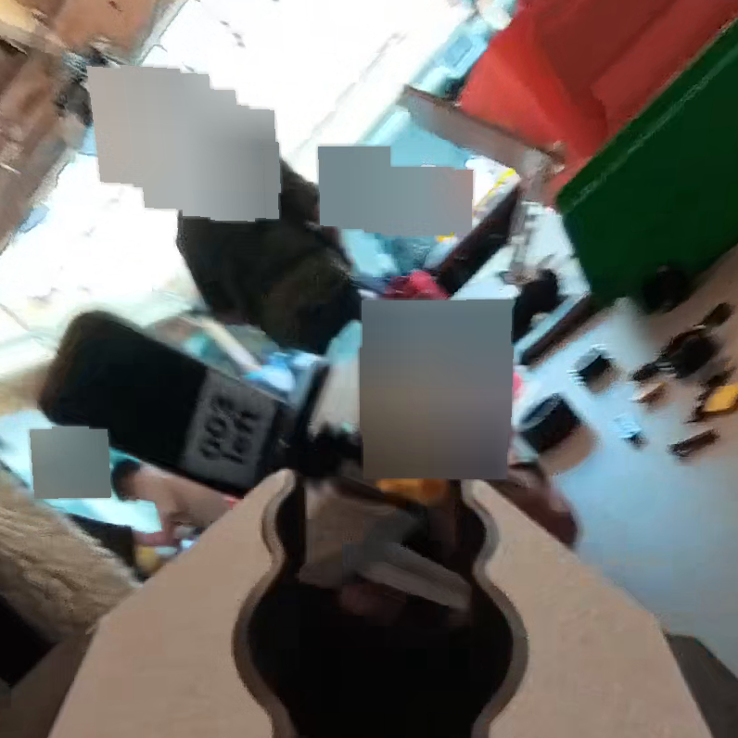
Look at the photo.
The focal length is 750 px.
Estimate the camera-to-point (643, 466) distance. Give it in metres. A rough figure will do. 0.38 metres.
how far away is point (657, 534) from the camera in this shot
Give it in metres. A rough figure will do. 0.32 metres.
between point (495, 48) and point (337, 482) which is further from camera Point (495, 48).
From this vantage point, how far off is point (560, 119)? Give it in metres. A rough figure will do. 1.13 metres.
